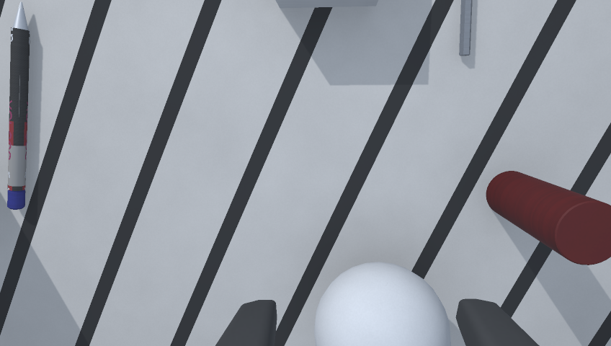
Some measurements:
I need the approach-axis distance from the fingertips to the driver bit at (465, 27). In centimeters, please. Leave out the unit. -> 15.4
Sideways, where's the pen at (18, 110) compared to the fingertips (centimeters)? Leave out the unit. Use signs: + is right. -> -17.4
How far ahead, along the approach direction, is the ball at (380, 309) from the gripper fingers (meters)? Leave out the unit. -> 0.068
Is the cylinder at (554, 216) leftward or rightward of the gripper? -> right
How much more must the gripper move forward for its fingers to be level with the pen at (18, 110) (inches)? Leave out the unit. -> 5.9
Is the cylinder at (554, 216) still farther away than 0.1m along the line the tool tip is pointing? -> No.
